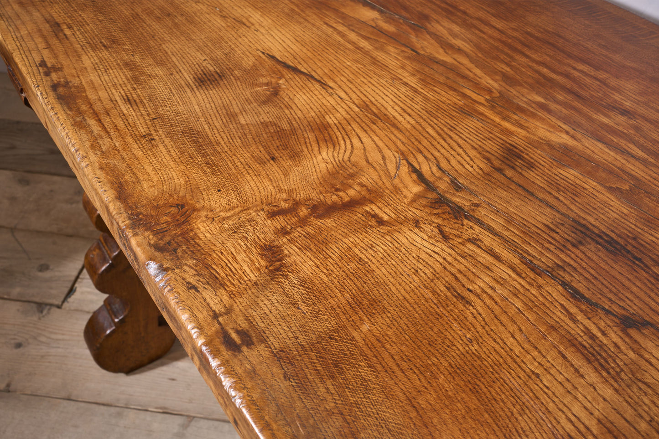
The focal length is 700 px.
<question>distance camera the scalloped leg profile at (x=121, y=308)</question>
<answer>roughly 1.76 meters</answer>
